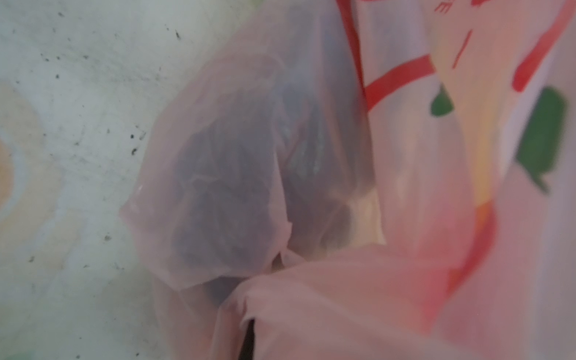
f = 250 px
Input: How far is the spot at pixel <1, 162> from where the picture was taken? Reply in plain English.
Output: The spot at pixel <1, 162> lies at roughly 8.6 cm from the camera.
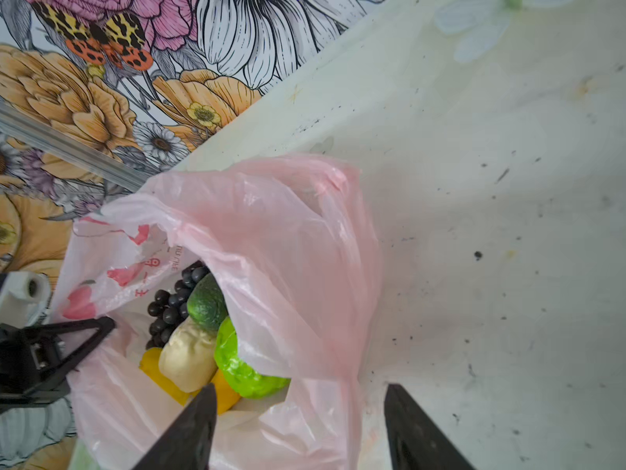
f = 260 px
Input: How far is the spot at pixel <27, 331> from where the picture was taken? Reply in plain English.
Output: The spot at pixel <27, 331> lies at roughly 25.7 cm from the camera.
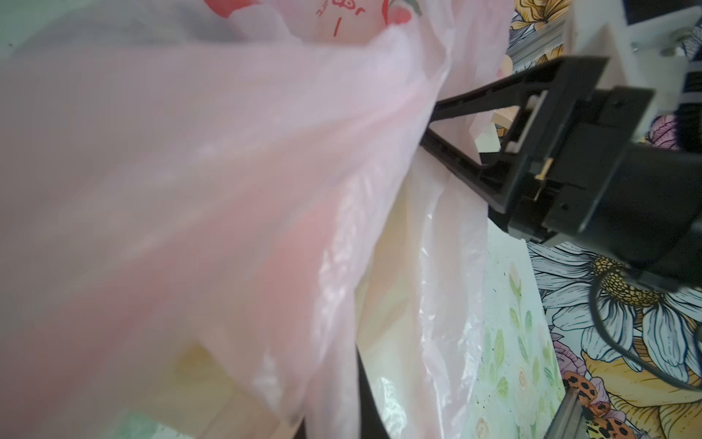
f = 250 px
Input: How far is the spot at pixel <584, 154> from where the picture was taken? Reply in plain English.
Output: The spot at pixel <584, 154> lies at roughly 10.9 cm from the camera.
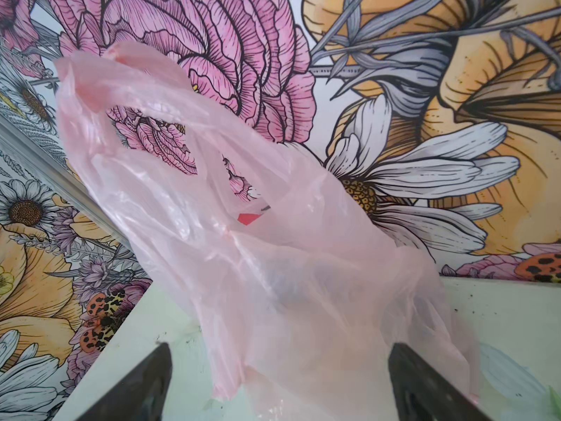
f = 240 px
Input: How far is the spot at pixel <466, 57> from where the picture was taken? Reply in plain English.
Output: The spot at pixel <466, 57> lies at roughly 16.8 cm from the camera.
